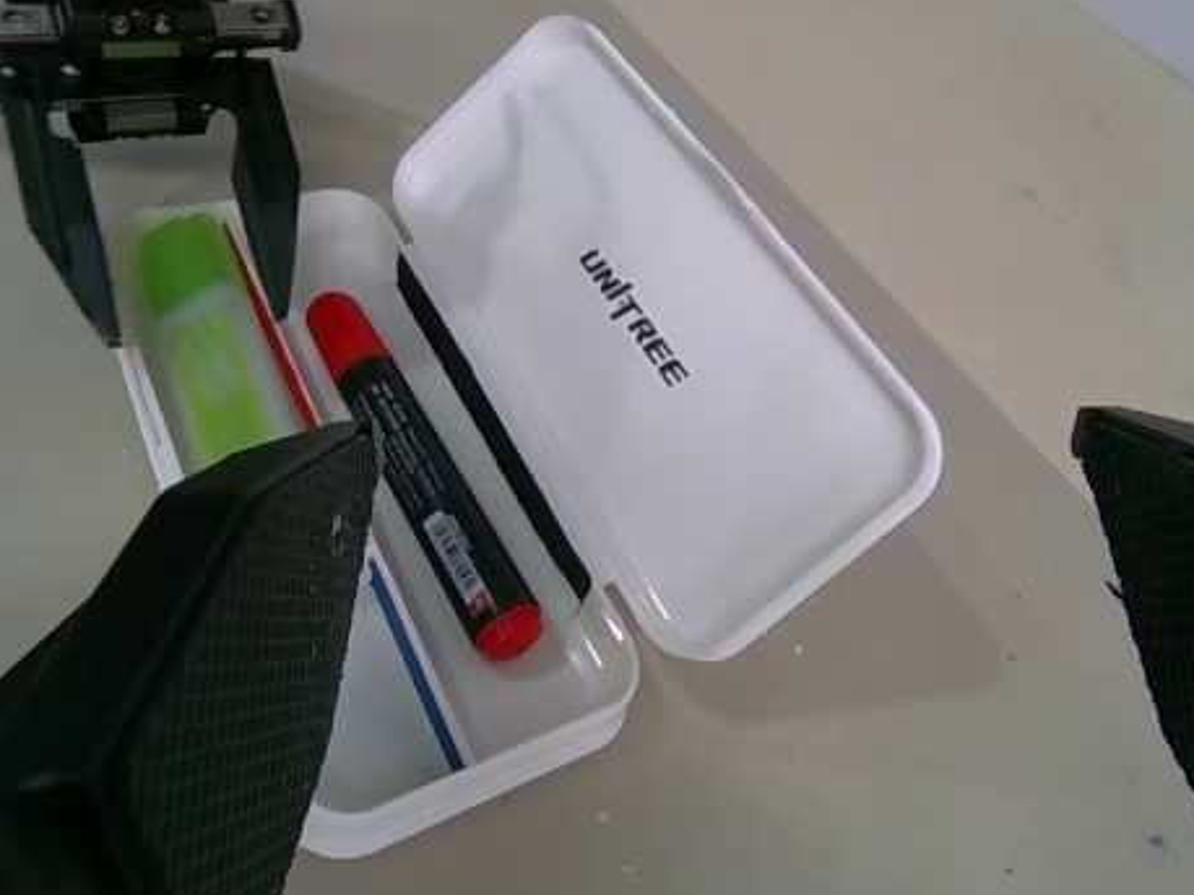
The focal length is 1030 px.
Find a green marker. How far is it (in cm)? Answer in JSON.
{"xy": [227, 407], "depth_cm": 27.0}
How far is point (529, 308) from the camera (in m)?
0.314
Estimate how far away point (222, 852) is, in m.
0.065
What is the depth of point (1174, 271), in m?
0.499
